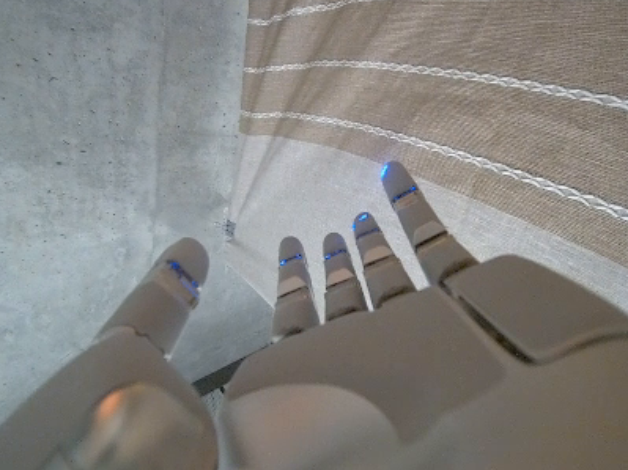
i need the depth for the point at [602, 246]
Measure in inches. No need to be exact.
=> approx. 16 in
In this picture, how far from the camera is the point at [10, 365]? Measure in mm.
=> approx. 879 mm
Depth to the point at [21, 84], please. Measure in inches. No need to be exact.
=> approx. 27 in
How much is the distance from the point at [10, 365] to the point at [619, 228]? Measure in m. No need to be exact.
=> approx. 1.21 m
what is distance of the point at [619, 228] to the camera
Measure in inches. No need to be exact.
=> approx. 15 in
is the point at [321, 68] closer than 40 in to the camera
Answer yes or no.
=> yes
